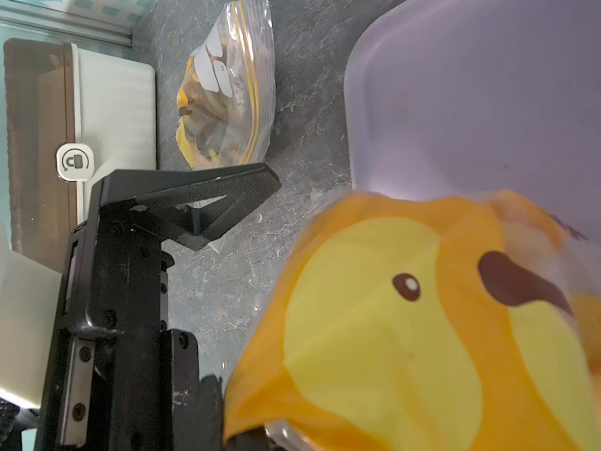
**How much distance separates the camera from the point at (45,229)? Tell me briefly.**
The range from the camera to the point at (45,229) is 16 in.

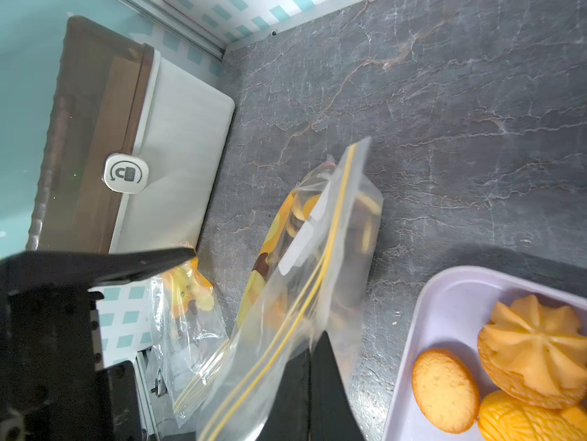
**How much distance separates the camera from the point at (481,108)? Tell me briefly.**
The range from the camera to the point at (481,108) is 6 in.

